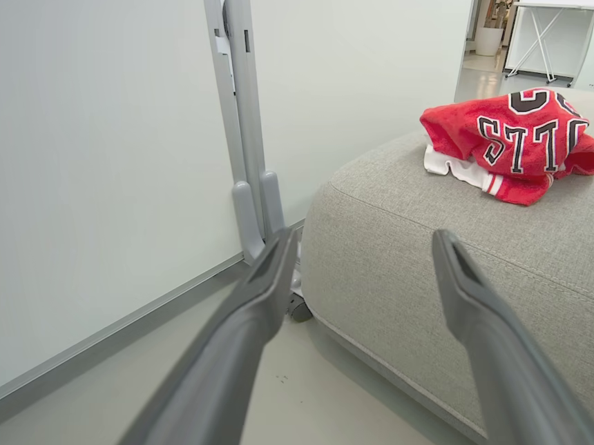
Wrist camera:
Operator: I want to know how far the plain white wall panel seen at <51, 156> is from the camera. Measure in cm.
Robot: 45.2
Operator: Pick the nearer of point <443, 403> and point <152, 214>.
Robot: point <443, 403>
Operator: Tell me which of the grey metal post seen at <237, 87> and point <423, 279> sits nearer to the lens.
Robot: point <423, 279>
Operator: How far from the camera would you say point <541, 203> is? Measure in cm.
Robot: 32.5
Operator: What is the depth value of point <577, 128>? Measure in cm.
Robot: 28.0
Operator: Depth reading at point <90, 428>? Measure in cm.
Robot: 51.5
